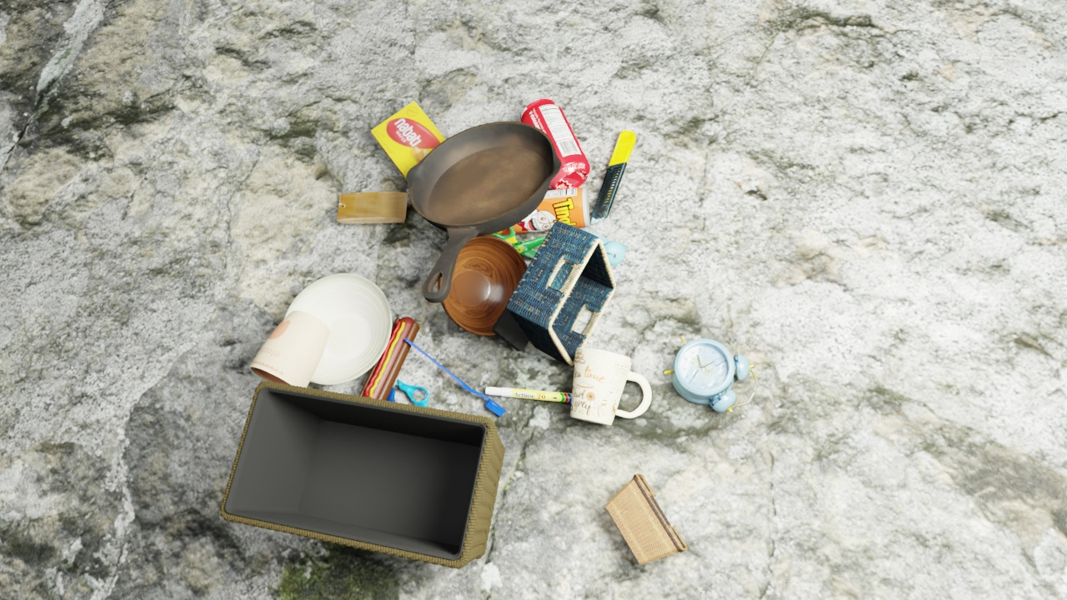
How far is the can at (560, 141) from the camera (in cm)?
121.6
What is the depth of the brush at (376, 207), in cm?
125.4
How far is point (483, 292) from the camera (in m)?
1.119
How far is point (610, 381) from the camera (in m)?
1.046
